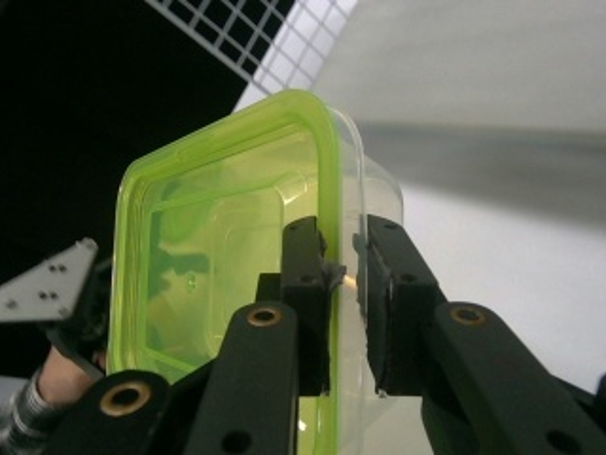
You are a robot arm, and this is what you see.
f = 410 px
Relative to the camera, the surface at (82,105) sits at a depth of 44.0 in.
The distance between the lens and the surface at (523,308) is 7.6 in.
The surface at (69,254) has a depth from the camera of 12.6 in.
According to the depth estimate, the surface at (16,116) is 40.7 in from the camera.
